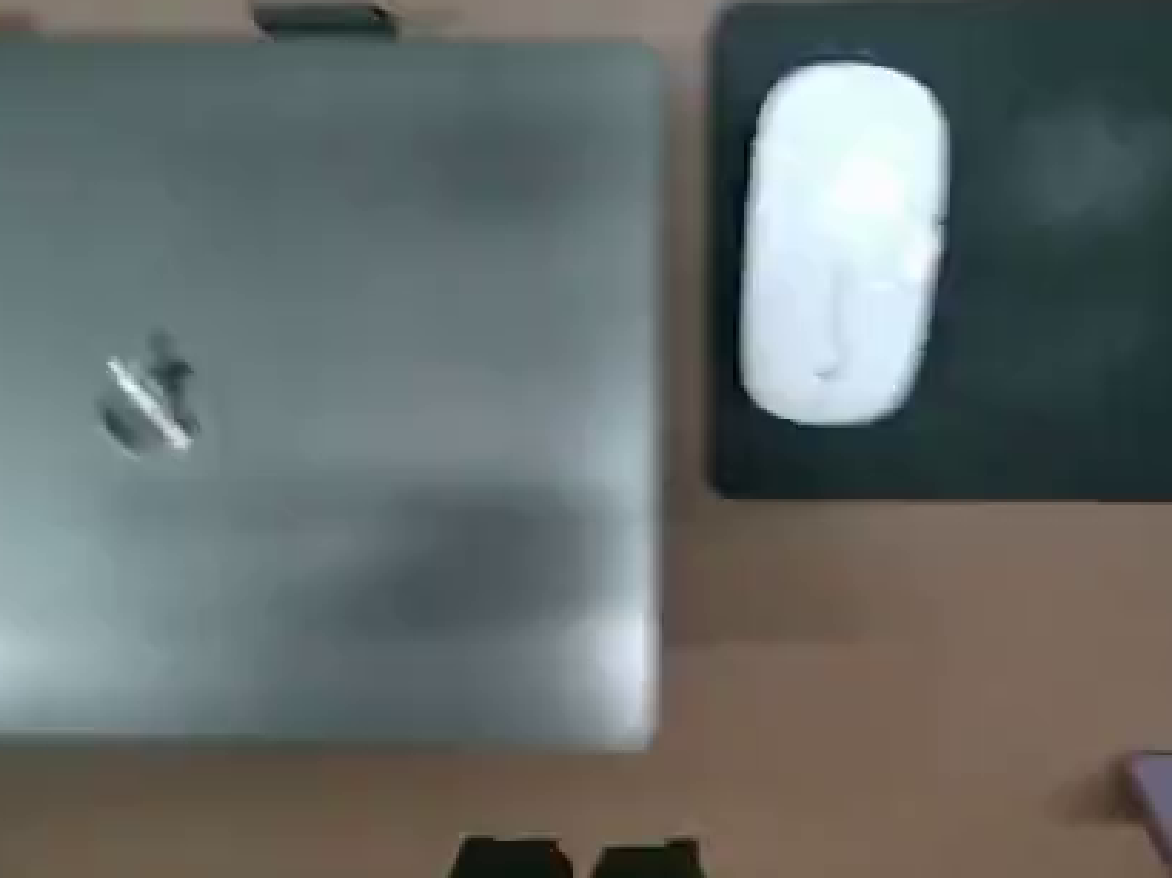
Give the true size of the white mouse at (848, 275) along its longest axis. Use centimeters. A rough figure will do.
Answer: 11
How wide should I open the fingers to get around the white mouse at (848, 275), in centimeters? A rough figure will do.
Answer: 6
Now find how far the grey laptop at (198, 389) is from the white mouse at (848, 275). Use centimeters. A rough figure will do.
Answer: 20
